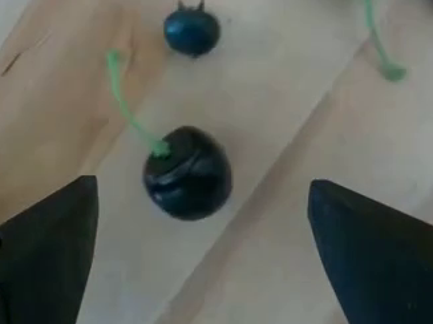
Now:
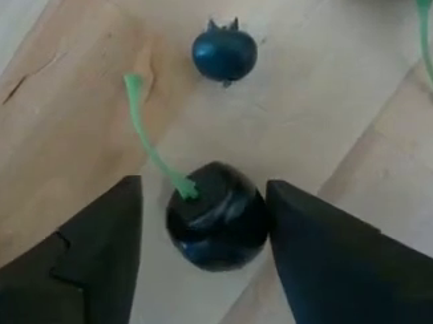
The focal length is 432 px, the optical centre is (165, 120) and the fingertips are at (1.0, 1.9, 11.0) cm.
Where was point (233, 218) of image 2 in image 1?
[201, 171]
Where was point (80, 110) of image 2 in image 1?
[68, 82]
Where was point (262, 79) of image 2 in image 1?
[229, 53]
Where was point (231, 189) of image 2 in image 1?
[199, 147]
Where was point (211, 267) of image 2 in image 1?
[185, 216]
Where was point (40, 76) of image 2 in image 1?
[33, 52]
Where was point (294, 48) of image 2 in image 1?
[257, 26]
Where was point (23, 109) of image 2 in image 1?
[18, 81]
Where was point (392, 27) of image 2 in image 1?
[344, 6]
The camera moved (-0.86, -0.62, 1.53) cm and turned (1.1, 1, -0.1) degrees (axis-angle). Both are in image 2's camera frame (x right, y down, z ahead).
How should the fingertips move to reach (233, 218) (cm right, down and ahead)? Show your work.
Match in image 1: (201, 171)
Lens distortion: small
With the camera's turn undone = (201, 171) rotated by (-1.1, -1, 0.1) degrees = (193, 179)
Disparity in x = 193 - 233 = -40 px
Pixels from centre = 193 - 165 = 28 px
Depth = (focal length * move right - pixels from centre * move ahead) / disparity = (432 * (-0.86) - 28 * 1.53) / (-40) = (-371.52 - 42.84) / (-40) = -414.36 / (-40) = 10.4 cm
Right of the camera = (x - centre x) * depth / focal length = (233 - 165) * 10.4 / 432 = 1.6 cm
Down from the camera = (y - centre y) * depth / focal length = (218 - 120) * 10.4 / 432 = 2.4 cm
Offset = (right, down, depth) - fingertips = (1.6, 2.4, 10.4) - (1.0, 1.9, 11.0) = (0.6, 0.5, -0.6) cm
Is that point where the fingertips would close? yes
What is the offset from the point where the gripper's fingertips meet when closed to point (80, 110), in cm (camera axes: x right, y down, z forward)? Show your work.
Match in image 1: (68, 82)
Lens distortion: small
With the camera's turn undone = (68, 82) rotated by (-1.1, -1, 0.1) degrees = (60, 90)
Disparity in x = 60 - 80 = -20 px
Pixels from centre = 60 - 165 = -105 px
Depth = (focal length * move right - pixels from centre * move ahead) / disparity = (432 * (-0.86) - (-105) * 1.53) / (-20) = (-371.52 - (-160.65)) / (-20) = -210.87 / (-20) = 10.5 cm
Right of the camera = (x - centre x) * depth / focal length = (80 - 165) * 10.5 / 432 = -2.1 cm
Down from the camera = (y - centre y) * depth / focal length = (110 - 120) * 10.5 / 432 = -0.2 cm
Offset = (right, down, depth) - fingertips = (-2.1, -0.2, 10.5) - (1.0, 1.9, 11.0) = (-3.1, -2.1, -0.5) cm
Is that point where the fingertips would close? no
